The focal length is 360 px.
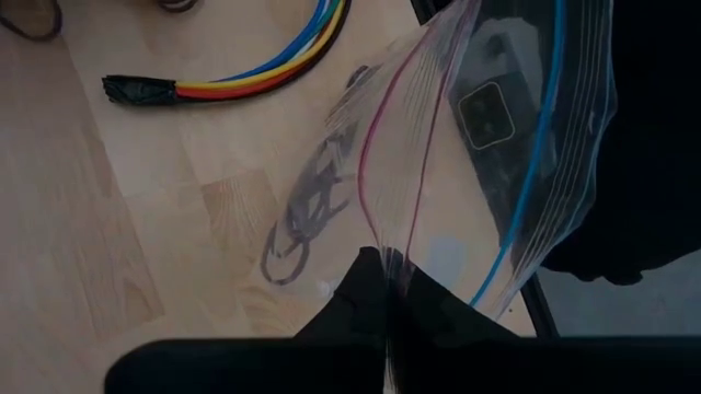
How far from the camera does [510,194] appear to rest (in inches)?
11.66

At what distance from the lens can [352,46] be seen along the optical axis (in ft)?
0.893

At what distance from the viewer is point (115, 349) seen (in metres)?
0.201

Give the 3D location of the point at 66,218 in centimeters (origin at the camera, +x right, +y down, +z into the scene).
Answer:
(-16.5, 1.0, 20.1)

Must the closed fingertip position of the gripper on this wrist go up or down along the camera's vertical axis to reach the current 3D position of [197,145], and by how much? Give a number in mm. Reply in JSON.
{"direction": "up", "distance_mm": 55}

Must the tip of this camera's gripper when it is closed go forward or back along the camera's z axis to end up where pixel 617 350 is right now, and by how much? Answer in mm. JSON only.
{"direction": "back", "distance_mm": 74}

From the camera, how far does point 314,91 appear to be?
25.8 centimetres

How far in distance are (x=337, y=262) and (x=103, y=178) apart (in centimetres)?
15.4

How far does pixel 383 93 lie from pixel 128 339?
0.235m

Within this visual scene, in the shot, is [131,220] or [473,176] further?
[473,176]

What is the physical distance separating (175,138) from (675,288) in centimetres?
172.5

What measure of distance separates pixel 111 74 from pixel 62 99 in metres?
0.030

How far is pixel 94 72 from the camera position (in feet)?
0.705

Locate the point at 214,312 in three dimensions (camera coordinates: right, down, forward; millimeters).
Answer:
(-86, 70, 219)

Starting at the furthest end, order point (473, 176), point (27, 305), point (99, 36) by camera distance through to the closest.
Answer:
point (473, 176) → point (99, 36) → point (27, 305)

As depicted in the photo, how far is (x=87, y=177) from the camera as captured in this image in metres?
0.207

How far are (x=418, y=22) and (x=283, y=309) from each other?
0.249 metres

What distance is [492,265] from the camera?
0.287 meters

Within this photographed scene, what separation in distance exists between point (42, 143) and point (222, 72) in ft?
0.368

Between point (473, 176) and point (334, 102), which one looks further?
point (473, 176)

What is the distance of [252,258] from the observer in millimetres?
230

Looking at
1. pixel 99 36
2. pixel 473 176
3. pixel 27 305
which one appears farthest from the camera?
pixel 473 176

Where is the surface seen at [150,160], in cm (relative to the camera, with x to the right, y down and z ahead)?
(-12.6, -2.5, 21.9)

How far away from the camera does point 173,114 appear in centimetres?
22.6

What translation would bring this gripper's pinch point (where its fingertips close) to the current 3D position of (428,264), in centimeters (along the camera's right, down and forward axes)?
(4.7, 3.0, 16.0)

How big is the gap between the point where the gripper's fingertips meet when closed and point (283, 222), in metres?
0.142
